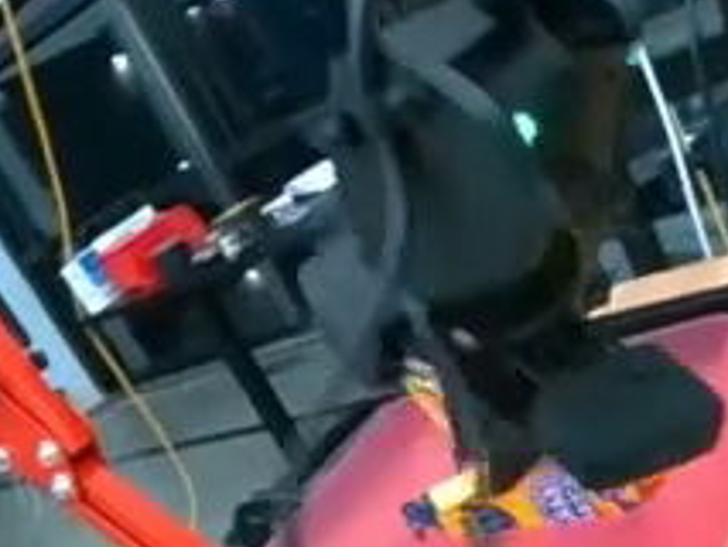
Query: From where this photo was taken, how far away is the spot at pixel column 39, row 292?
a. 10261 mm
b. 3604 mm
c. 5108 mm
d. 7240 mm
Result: c
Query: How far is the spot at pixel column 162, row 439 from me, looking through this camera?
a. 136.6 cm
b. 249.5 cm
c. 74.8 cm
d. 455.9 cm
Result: d
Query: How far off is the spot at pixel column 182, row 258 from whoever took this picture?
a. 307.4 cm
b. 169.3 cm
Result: a
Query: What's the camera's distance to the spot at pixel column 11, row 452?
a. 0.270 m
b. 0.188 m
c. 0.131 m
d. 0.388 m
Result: d
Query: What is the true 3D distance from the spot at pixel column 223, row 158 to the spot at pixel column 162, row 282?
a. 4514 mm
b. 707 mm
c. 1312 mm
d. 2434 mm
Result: c
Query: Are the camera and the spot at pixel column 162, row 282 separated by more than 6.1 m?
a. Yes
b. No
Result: b
